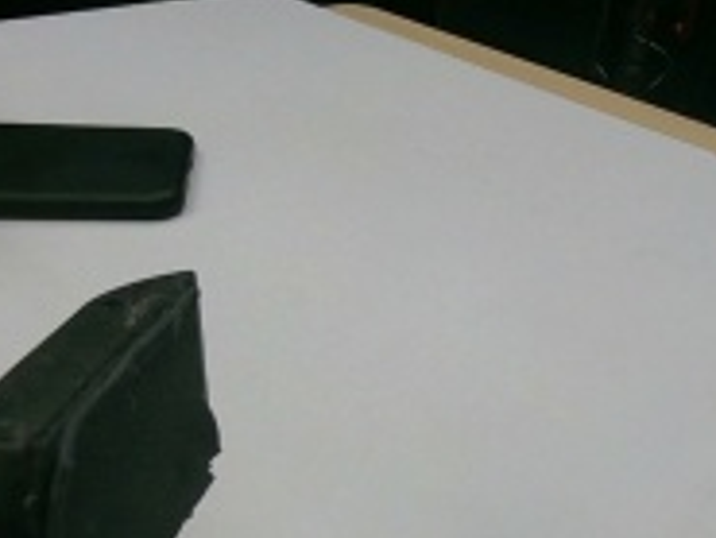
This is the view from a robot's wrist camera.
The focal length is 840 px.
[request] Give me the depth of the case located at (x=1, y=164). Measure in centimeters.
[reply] 37.3
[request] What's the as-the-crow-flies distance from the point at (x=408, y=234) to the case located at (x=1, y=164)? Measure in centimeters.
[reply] 17.4
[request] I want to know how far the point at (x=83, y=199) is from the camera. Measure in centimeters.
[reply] 35.0
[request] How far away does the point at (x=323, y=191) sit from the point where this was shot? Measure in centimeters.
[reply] 38.8
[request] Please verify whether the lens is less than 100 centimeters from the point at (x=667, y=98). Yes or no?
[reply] no
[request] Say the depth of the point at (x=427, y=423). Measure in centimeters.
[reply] 25.7
